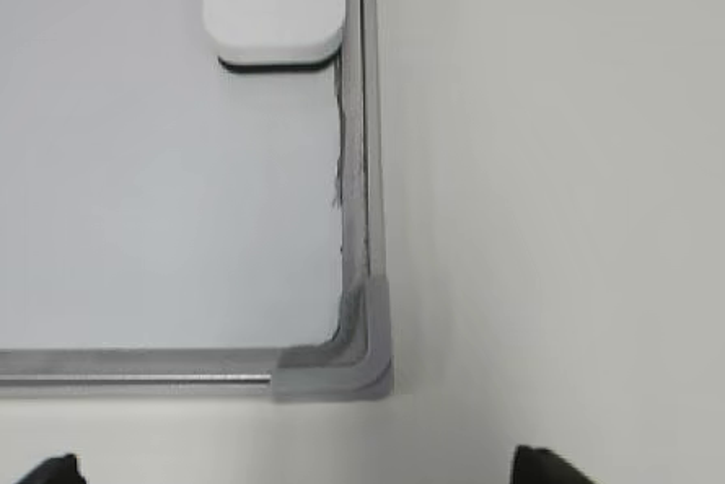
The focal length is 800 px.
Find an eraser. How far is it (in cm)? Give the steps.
Pixel: (274, 17)
Edge pixels: (204, 22), (342, 22)
Size in the image = 342 - 204 = 138 px
Physical size ≈ 6.3 cm
Distance = focal length × physical size / size in the image = 800 × 6.3 / 138 = 36.5 cm
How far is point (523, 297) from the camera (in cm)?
32.0
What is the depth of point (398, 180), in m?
0.340
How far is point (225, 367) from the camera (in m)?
0.309
